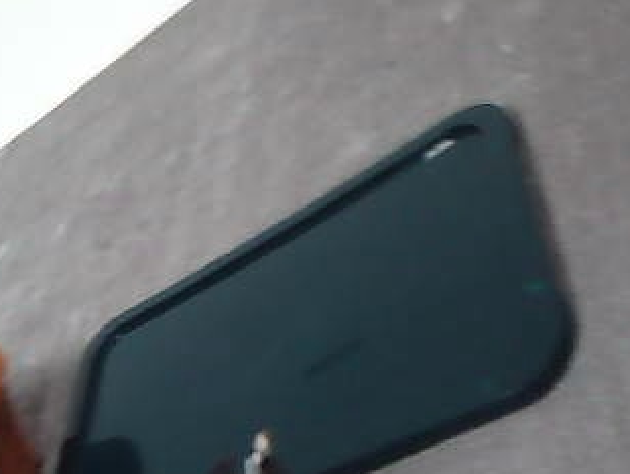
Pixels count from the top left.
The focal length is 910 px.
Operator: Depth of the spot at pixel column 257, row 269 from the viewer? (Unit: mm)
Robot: 460 mm
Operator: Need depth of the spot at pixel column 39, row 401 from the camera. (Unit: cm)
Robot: 53.1 cm
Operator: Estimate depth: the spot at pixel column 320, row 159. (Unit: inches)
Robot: 19.4 in
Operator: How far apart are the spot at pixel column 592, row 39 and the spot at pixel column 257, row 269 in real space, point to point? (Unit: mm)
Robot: 185 mm
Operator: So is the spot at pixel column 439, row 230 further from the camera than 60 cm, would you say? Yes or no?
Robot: no
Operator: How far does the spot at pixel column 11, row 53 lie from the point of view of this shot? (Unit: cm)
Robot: 83.9 cm
